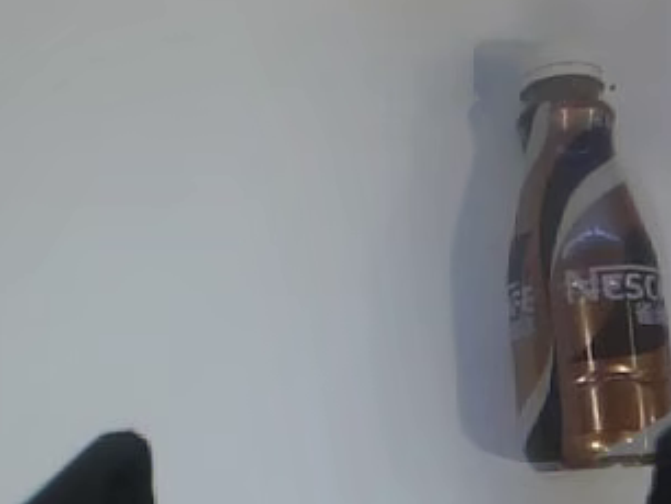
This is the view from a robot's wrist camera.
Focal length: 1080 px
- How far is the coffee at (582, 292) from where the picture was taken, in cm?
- 38.1 cm.
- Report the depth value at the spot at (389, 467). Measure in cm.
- 42.3 cm.
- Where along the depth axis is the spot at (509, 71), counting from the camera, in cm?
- 45.2 cm.
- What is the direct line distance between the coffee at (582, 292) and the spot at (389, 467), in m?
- 0.105 m.
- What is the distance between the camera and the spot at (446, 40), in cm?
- 45.4 cm.
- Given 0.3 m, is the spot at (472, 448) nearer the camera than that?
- No.
